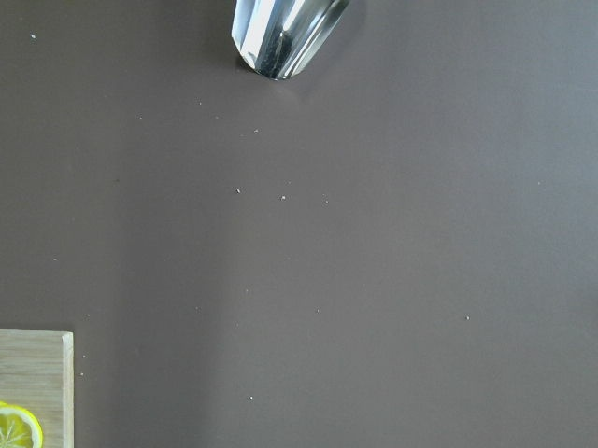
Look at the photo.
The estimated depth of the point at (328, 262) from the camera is 38 cm.
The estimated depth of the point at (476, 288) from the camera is 38 cm.
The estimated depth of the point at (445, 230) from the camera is 37 cm.
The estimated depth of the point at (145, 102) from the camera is 38 cm.
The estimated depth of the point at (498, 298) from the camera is 37 cm.
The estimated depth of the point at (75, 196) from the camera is 38 cm.
